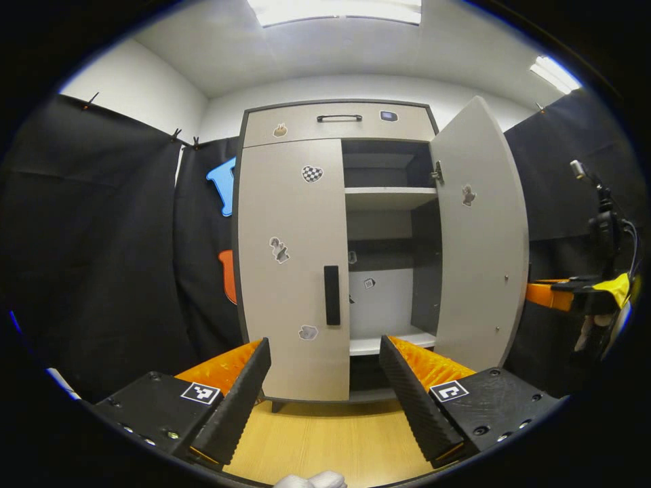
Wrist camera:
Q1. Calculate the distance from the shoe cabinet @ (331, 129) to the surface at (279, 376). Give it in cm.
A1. approx 71.7 centimeters

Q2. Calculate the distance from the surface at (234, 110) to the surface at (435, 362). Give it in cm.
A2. approx 184.2 centimeters

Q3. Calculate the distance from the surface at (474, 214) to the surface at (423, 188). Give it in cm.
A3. approx 16.8 centimeters

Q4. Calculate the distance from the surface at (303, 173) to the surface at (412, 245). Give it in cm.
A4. approx 47.0 centimeters

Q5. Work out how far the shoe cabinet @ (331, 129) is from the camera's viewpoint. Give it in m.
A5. The depth is 0.457 meters.

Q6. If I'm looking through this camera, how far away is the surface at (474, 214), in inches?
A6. Close to 12.4 inches.

